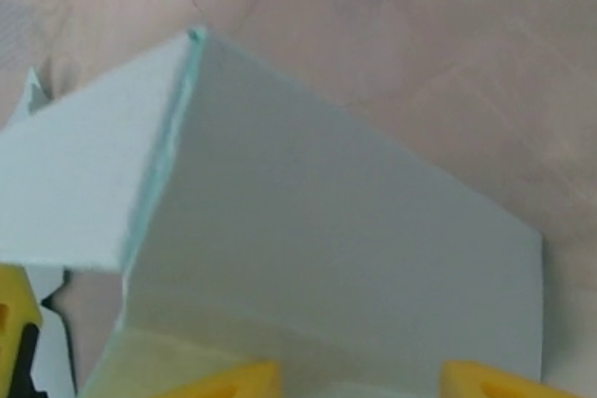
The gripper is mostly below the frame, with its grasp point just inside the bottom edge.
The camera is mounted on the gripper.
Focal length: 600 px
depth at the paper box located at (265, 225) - 0.093 m
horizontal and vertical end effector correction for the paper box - left 0.014 m and up 0.023 m
